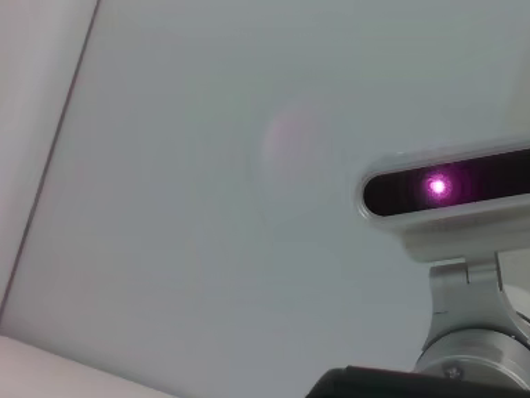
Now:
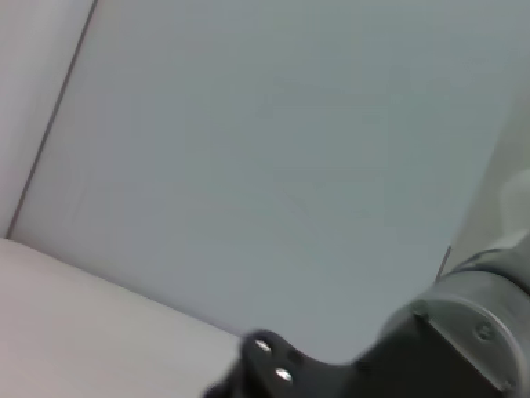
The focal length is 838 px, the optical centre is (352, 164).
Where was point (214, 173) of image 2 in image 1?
[201, 250]
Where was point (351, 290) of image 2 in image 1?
[347, 360]
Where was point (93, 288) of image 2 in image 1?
[84, 378]
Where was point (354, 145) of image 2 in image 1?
[339, 212]
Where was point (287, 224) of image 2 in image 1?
[278, 297]
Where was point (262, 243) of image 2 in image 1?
[254, 319]
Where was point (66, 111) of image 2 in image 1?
[48, 198]
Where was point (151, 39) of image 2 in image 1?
[129, 121]
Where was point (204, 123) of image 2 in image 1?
[188, 201]
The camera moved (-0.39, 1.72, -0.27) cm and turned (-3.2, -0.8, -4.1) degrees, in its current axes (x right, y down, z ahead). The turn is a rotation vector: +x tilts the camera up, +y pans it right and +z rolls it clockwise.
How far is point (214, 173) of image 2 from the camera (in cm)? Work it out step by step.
Match in image 1: (201, 250)
Lens distortion: small
Corrected for the turn = (201, 250) rotated by (3.2, 0.8, 4.1) degrees = (210, 192)
Disparity in y = 192 - 173 = 19 px
Pixels from centre = 192 - 164 = 28 px
Depth = (focal length × move down - pixels from centre × move ahead) / disparity = (838 × 1.72 - 28 × (-0.27)) / 19 = (1441.36 - (-7.56)) / 19 = 1448.92 / 19 = 76.3 cm
